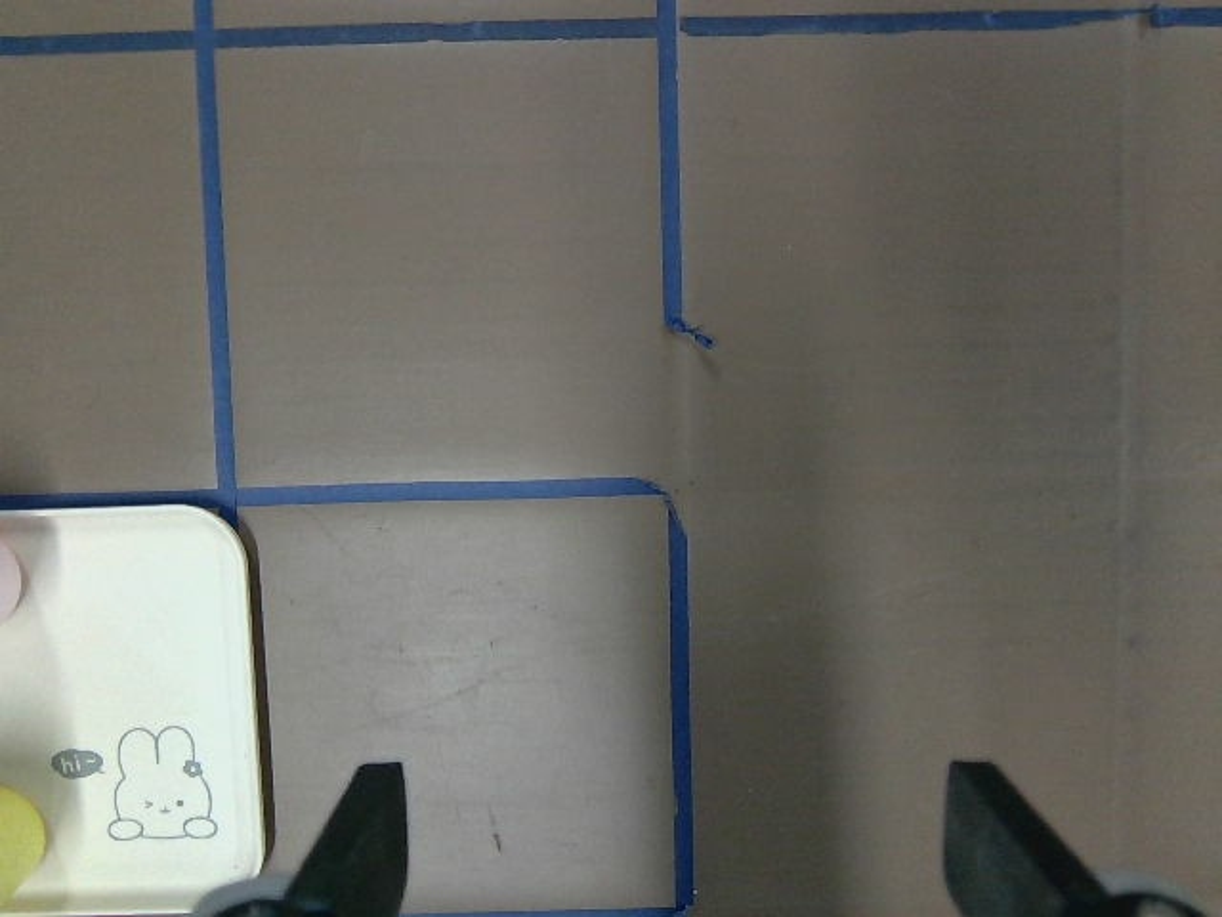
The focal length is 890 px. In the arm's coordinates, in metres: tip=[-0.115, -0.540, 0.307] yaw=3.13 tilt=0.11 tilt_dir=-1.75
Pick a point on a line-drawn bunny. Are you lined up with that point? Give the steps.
Line-drawn bunny: at (163, 797)
Going straight down, the gripper lands at: (634, 565)
Gap right in the picture: about -0.260 m
Gap up in the picture: about -0.123 m
Picture right, in the arm's axes = (cos(yaw), sin(yaw)) = (cos(3.13), sin(3.13)) = (-1.000, 0.012)
Picture up, in the arm's axes = (-sin(yaw), cos(yaw)) = (-0.012, -1.000)
Move = gap right * picture right + gap up * picture up = -0.260 * (-1.000, 0.012) + (-0.123) * (-0.012, -1.000) = (0.261, 0.120) m
Target = tip + move = (-0.115, -0.540) + (0.261, 0.120) = (0.146, -0.420) m
Distance to move = sqrt(0.261^2 + 0.120^2) = 0.287 m
Lined up (within 0.02 m)? 0.287 >= 0.02, so no
